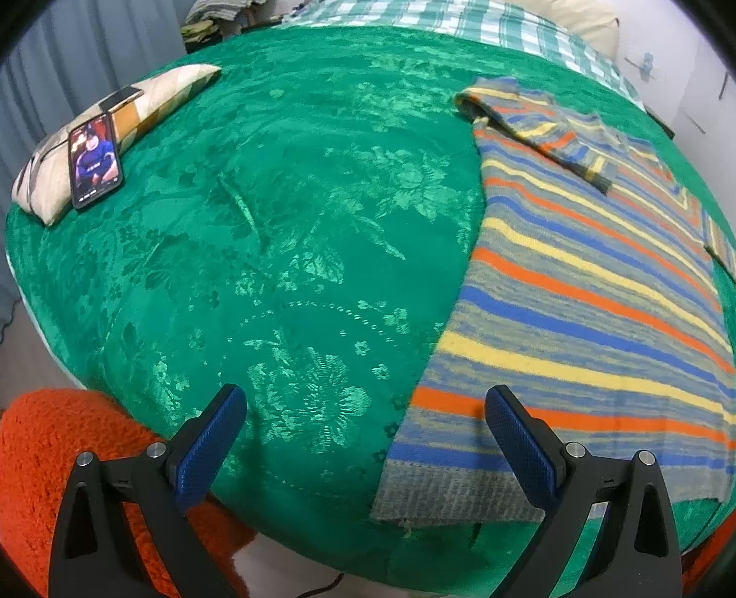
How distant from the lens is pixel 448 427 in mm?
116

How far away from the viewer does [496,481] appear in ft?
0.339

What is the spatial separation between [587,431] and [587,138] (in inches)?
14.52

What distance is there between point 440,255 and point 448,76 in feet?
1.128

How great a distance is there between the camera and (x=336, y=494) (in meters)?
0.107

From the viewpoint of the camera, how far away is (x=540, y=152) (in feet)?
0.736

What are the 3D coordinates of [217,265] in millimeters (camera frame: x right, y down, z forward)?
(-91, -20, 160)

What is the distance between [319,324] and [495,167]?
177 mm

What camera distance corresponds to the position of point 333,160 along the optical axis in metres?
0.208

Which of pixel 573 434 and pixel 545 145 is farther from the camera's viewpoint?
pixel 545 145

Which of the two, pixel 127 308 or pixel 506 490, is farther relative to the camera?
pixel 127 308

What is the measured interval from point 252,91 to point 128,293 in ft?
1.020

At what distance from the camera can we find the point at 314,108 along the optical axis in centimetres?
25.7

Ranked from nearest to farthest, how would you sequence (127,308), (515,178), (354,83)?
(127,308) → (515,178) → (354,83)

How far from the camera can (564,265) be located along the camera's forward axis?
153mm

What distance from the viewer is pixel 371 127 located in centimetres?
23.2

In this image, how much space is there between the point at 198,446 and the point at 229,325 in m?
0.083

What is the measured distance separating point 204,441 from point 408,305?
0.369 ft

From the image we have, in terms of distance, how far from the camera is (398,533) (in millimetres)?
99

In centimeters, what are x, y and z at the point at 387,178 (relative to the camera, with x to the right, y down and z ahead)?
(1.4, -8.6, 19.7)

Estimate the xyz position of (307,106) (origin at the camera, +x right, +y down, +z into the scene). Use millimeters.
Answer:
(-63, -205, 260)

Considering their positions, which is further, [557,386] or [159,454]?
[557,386]

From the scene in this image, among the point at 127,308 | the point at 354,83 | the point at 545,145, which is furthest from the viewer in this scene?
the point at 354,83
